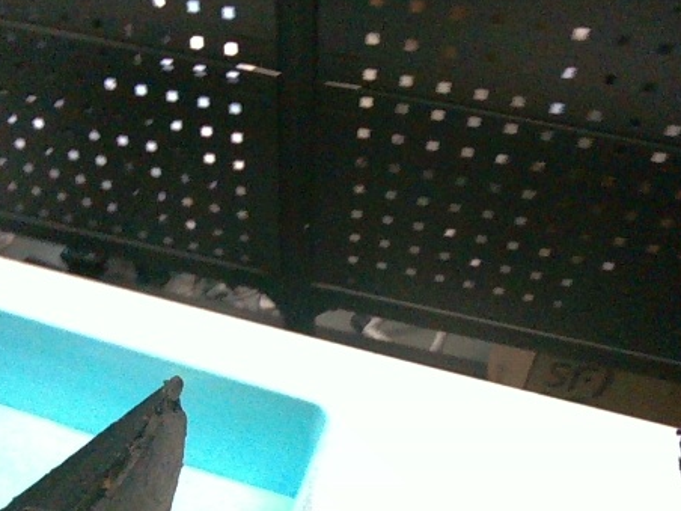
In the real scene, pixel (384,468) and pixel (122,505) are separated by 33.5 centimeters, point to point.
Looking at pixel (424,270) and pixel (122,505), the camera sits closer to pixel (122,505).
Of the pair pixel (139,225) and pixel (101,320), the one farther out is pixel (139,225).
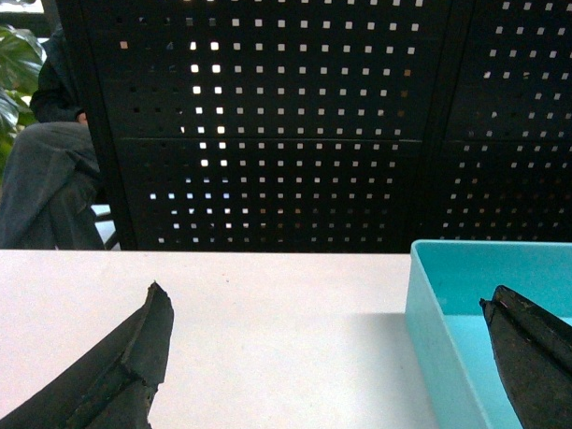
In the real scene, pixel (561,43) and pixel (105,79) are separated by 79.2 centimeters, point to point.
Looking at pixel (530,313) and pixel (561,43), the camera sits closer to pixel (530,313).
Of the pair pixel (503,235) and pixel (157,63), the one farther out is pixel (503,235).
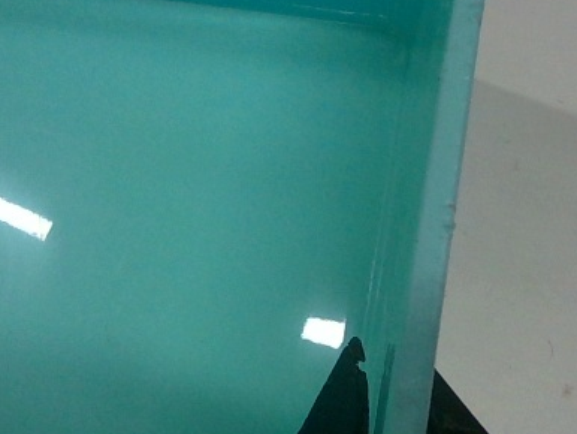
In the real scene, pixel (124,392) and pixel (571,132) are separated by 15.5 centimeters, point to point.
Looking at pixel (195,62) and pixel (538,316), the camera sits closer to pixel (538,316).
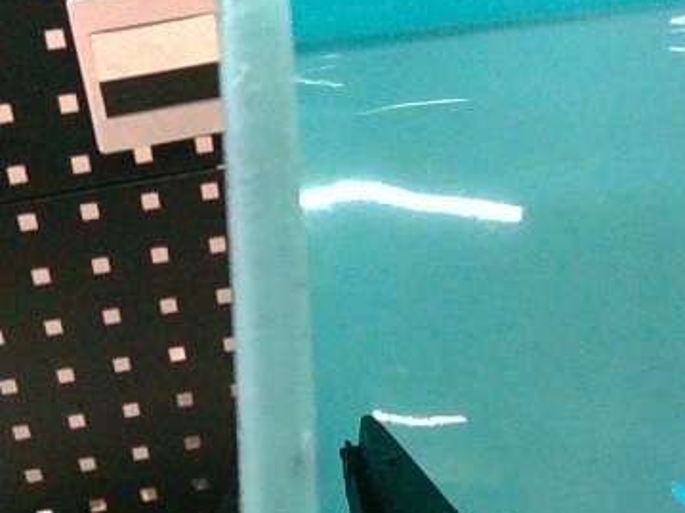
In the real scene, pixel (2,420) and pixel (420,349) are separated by 40.6 centimeters, point to point.
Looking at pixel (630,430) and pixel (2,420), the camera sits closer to pixel (630,430).
